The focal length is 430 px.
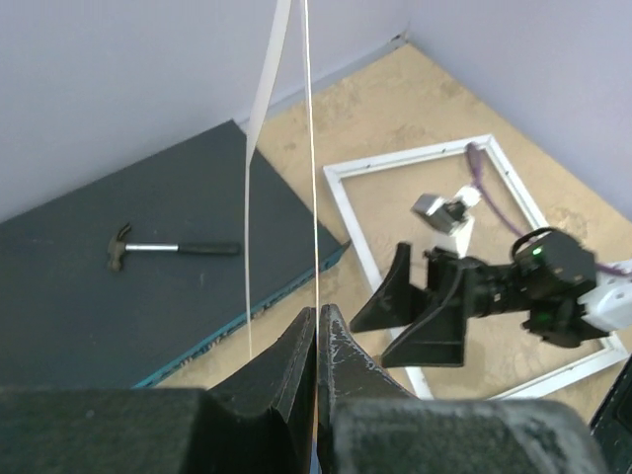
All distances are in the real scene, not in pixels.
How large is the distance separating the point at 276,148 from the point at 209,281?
0.28 metres

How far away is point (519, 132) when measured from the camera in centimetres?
83.4

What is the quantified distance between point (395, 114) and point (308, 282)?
1.291 feet

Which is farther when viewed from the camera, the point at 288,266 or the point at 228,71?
the point at 228,71

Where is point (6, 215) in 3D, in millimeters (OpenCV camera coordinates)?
(-406, -28, 579)

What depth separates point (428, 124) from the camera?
81.1 cm

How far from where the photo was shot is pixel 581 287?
400 mm

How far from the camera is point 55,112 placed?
1.720ft

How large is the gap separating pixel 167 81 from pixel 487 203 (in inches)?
21.72

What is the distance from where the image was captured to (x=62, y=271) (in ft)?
1.81

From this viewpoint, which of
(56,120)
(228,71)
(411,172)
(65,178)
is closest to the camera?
(56,120)

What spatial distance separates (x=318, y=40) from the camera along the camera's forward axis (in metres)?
0.76

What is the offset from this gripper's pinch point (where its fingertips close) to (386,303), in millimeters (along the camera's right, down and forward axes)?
(81, 51, 342)

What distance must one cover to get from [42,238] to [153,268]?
14.7 cm

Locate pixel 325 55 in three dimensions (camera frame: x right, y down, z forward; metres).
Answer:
(0.019, -0.344, 0.808)

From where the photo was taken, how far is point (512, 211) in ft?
2.41

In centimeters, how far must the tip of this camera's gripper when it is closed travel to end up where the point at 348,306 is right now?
48.0

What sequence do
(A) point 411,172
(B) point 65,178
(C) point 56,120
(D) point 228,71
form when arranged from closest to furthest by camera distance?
(C) point 56,120, (B) point 65,178, (D) point 228,71, (A) point 411,172

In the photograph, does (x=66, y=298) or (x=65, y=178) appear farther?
(x=65, y=178)

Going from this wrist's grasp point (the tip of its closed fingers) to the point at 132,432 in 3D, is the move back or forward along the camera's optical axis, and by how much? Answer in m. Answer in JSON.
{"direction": "back", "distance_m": 0.117}

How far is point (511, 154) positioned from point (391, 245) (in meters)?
0.34

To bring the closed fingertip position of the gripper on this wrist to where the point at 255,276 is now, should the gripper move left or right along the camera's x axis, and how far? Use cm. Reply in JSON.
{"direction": "left", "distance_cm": 8.3}

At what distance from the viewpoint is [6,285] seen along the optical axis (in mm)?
536

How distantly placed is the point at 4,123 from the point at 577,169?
0.93 metres

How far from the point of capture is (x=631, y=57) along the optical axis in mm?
645

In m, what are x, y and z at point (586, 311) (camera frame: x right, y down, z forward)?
(0.280, 0.077, 0.419)

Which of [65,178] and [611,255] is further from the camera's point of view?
[611,255]
